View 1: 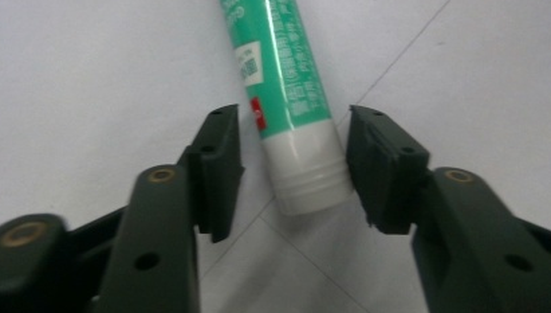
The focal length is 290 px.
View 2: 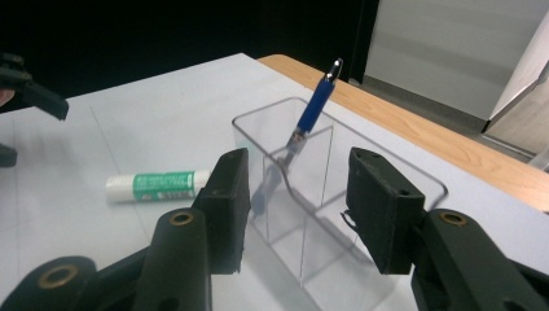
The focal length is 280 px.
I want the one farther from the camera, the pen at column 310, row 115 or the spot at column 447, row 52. the spot at column 447, row 52
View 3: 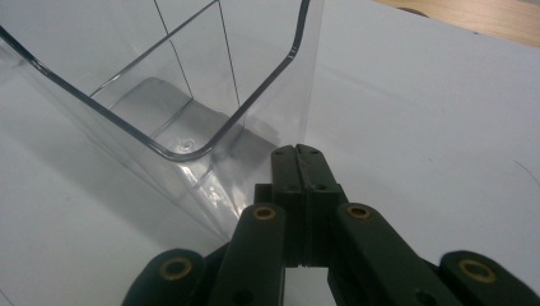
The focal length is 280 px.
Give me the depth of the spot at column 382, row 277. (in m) around 0.050 meters
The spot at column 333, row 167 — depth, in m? around 0.152 meters
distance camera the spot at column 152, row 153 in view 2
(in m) around 0.332 meters
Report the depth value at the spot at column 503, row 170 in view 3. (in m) around 0.148 meters
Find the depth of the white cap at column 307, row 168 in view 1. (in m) around 0.087 meters
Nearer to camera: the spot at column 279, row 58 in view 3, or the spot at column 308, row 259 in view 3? the spot at column 308, row 259 in view 3
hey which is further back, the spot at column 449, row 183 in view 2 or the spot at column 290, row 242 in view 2 the spot at column 449, row 183 in view 2
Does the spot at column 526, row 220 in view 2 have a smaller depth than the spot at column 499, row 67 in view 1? no
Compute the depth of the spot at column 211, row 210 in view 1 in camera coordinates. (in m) around 0.074 meters
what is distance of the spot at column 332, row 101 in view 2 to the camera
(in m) around 0.424 meters
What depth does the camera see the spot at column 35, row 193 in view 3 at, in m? around 0.151 meters
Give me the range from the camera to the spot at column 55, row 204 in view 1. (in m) around 0.113 meters
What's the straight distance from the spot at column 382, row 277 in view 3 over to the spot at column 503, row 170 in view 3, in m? around 0.144 meters
